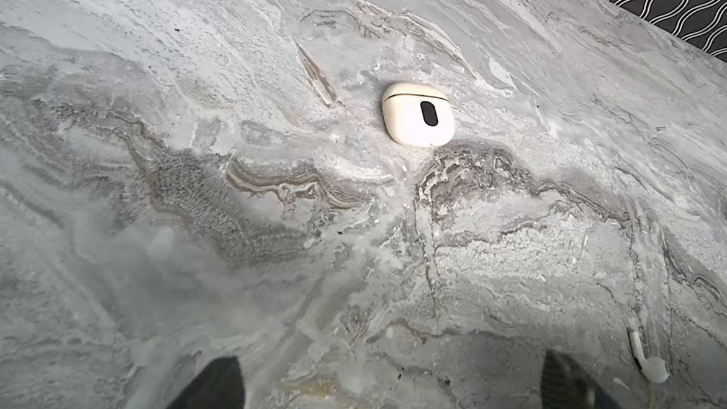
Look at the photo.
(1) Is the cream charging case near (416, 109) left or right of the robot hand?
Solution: right
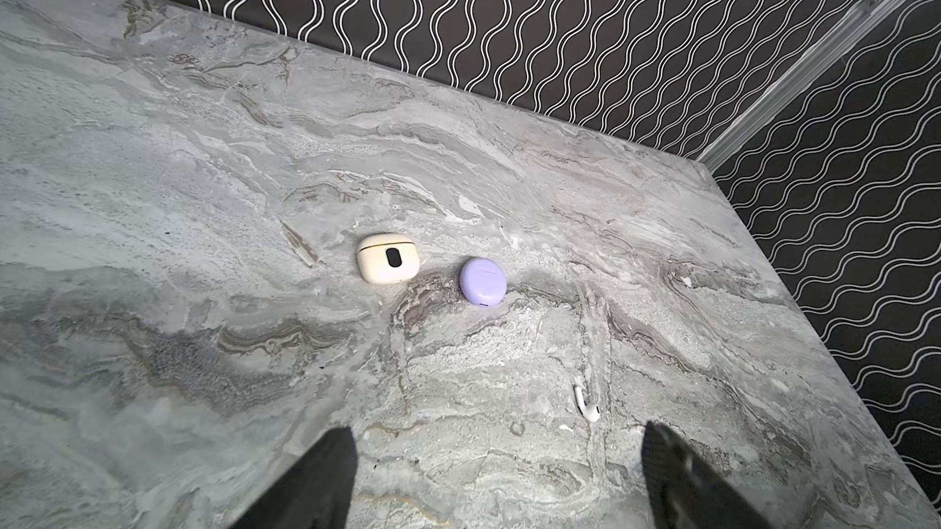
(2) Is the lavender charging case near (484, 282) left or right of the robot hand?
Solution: left
